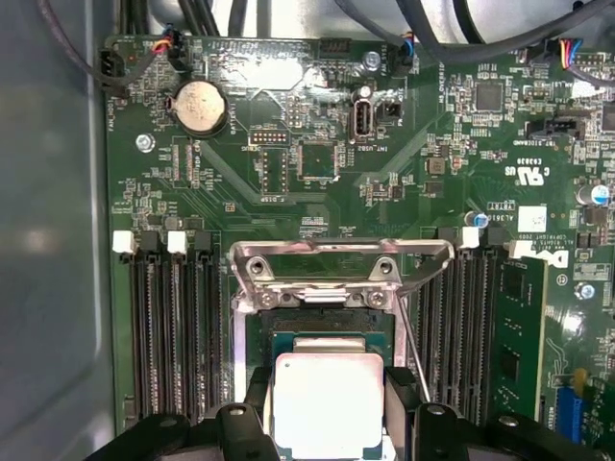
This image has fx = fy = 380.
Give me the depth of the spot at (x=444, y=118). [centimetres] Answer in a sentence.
The spot at (x=444, y=118) lies at roughly 16.6cm from the camera.
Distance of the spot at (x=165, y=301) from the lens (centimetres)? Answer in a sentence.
The camera is separated from the spot at (x=165, y=301) by 16.3cm.
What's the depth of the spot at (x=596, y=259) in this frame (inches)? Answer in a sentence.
The distance from the camera to the spot at (x=596, y=259) is 6.9in.
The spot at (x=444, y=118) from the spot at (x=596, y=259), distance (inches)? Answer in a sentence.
A string stretched from the spot at (x=444, y=118) to the spot at (x=596, y=259) would measure 3.8in.
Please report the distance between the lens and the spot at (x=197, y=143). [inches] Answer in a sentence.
In camera coordinates, the spot at (x=197, y=143) has a depth of 6.4in.
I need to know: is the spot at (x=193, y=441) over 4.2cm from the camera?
Yes
